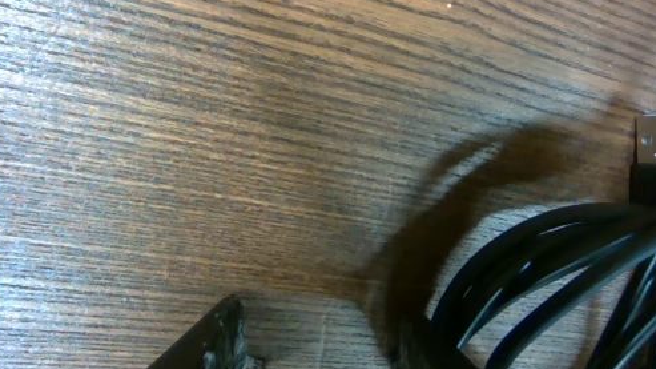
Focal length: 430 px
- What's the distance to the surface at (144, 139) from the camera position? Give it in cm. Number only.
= 8.4
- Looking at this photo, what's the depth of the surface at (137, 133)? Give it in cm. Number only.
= 8.4
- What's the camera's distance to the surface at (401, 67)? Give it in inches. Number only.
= 3.7
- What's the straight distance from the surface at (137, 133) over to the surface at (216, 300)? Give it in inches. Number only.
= 1.6
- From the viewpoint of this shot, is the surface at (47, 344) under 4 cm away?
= nope
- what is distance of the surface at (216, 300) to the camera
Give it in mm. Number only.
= 97
